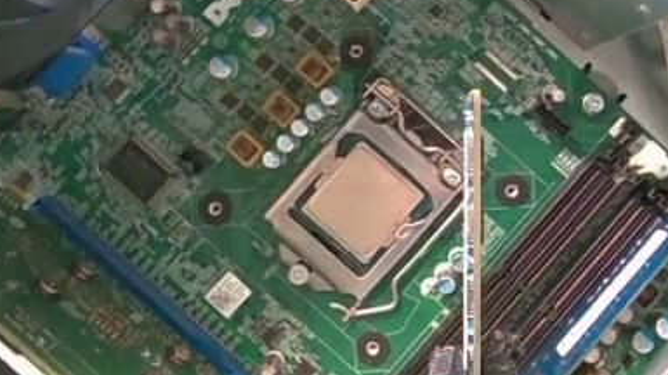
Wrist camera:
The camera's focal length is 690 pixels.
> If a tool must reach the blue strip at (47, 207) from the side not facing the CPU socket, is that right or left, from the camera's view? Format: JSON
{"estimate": "left"}
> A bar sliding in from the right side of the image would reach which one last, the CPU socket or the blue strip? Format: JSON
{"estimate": "the blue strip"}
